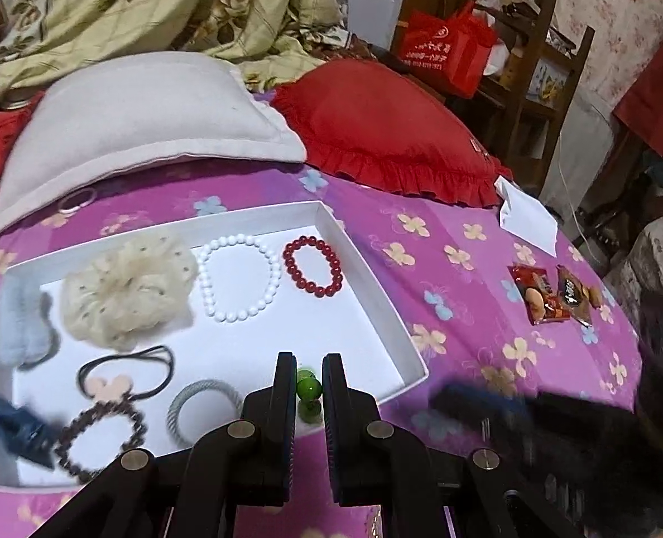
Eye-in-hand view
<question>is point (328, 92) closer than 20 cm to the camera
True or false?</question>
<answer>False</answer>
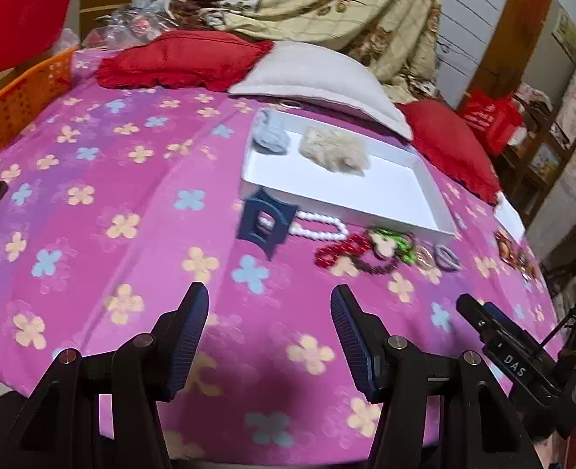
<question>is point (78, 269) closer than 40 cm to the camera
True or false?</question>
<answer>True</answer>
